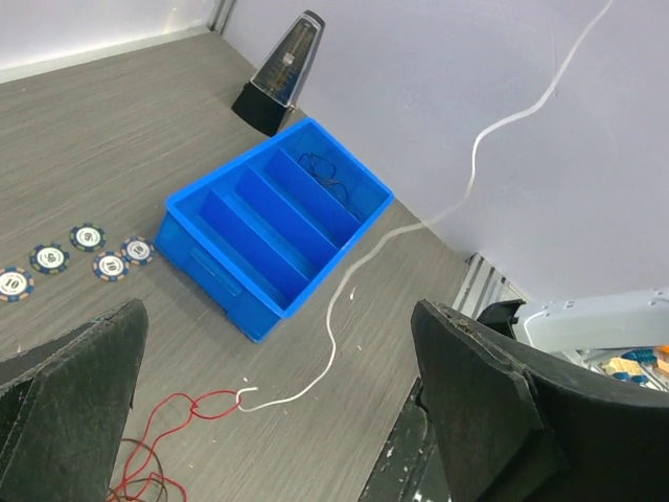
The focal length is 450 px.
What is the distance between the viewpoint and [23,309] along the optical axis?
1.441ft

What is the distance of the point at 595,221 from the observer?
82.6 centimetres

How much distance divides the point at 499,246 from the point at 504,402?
2.911 feet

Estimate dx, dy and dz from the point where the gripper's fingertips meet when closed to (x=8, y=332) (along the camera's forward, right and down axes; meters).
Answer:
(0.272, -0.309, 0.062)

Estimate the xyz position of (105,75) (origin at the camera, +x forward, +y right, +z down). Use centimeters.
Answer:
(67.9, -36.1, -27.6)

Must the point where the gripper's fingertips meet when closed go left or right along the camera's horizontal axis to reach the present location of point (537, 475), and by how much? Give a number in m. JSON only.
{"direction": "right", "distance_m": 0.051}

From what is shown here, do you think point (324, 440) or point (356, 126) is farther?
point (356, 126)

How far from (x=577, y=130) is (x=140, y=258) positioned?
2.305 feet

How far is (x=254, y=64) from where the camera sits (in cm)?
92.7

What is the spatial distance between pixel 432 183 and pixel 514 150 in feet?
0.54

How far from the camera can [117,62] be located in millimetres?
712

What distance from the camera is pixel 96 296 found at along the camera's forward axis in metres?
0.49

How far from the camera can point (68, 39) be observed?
2.150 ft

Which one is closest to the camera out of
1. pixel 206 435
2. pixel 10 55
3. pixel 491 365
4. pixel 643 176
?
pixel 491 365

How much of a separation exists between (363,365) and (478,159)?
1.488ft

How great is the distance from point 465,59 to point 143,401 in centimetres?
71.7

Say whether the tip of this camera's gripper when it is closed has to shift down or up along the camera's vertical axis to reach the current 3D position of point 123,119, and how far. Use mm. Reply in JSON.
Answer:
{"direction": "up", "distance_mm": 216}

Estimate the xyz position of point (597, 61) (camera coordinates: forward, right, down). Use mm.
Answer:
(707, 391, -284)

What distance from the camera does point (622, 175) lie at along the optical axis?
0.77m

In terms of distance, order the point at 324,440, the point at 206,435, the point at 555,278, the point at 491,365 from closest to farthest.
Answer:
the point at 491,365
the point at 206,435
the point at 324,440
the point at 555,278

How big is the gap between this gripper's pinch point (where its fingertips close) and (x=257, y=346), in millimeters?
437

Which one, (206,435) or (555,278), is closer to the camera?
(206,435)

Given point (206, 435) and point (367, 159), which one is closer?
point (206, 435)

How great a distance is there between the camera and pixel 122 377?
0.389 ft

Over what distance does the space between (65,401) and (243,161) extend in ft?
1.80

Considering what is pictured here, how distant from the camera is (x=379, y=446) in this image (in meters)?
0.58

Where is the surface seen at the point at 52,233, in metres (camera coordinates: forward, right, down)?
(0.499, -0.329, -0.020)
